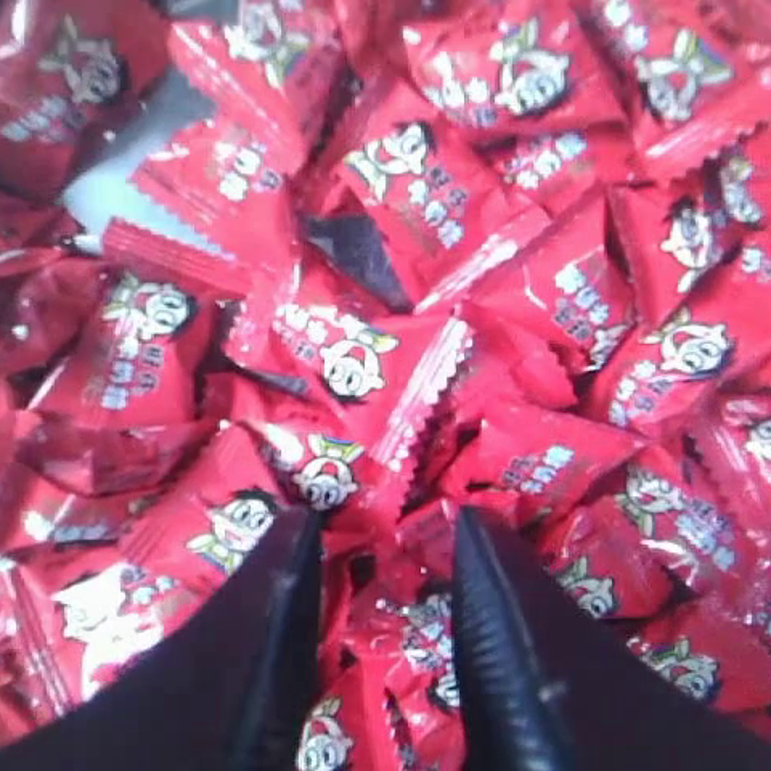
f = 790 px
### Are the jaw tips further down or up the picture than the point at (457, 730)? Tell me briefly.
The jaw tips are further up in the picture.

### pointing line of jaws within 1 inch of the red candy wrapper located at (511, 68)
no

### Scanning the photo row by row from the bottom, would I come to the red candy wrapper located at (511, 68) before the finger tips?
No.

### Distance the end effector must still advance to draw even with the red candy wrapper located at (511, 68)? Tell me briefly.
About 1.2 inches along the axis.

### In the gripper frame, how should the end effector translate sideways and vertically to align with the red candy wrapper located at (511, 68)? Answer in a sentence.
It's 0.8 inches to the right and 2.8 inches up in the gripper's frame.

